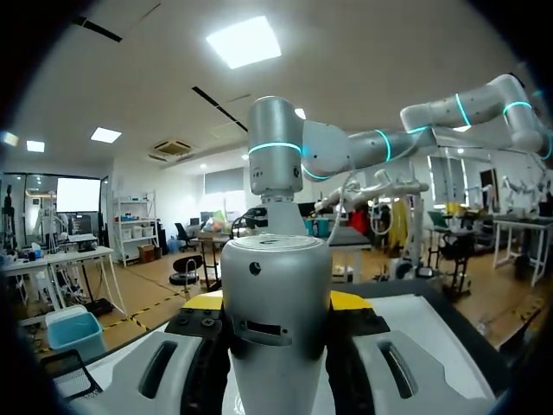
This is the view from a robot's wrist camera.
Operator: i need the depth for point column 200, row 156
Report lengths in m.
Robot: 4.132
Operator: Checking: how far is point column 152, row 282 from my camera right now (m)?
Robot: 2.244
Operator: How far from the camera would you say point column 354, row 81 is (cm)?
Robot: 179.3
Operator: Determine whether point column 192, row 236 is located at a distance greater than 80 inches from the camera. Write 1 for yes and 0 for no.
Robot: 1
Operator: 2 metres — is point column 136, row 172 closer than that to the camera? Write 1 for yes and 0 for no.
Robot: 0
